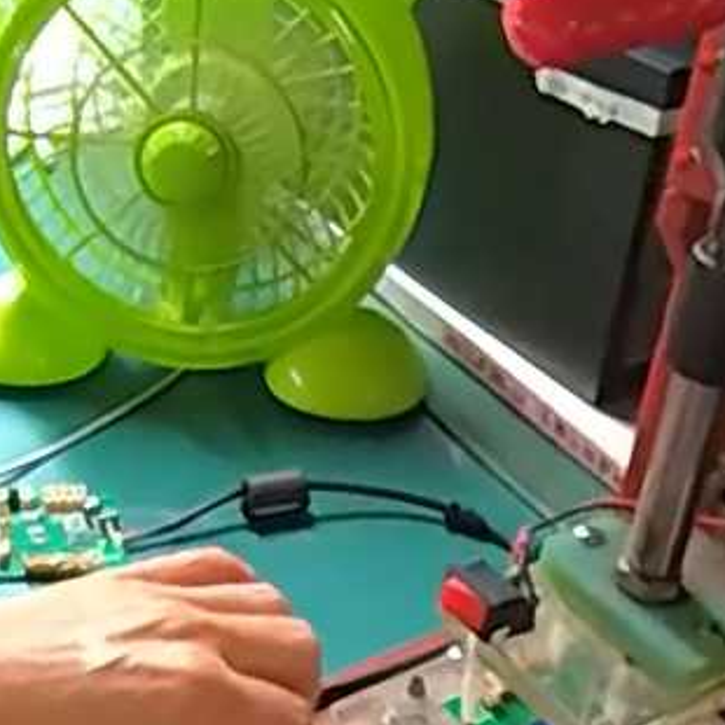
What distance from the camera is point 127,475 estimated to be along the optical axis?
2.335 ft

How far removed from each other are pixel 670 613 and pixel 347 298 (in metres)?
0.366

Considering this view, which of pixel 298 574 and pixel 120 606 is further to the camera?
pixel 298 574

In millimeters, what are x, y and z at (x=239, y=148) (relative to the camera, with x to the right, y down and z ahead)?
(-60, -103, 662)

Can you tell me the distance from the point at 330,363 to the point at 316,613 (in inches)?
6.12

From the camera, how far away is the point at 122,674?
35.8 cm

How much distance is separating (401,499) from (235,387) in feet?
0.440

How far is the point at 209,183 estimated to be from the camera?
26.34 inches

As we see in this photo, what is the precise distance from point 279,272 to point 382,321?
8.2cm

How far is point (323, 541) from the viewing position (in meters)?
0.659

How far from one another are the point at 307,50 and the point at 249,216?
0.139 metres

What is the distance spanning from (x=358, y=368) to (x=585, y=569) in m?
0.356

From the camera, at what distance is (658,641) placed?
38.6 cm

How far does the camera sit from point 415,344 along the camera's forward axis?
754mm

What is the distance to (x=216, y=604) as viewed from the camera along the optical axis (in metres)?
0.392

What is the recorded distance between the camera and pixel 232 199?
0.677 m

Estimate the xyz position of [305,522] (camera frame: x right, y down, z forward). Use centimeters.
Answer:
(-2.8, 7.7, 66.0)

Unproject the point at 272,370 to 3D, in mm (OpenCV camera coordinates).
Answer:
(-50, 5, 752)

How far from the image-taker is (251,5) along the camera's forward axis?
2.506ft
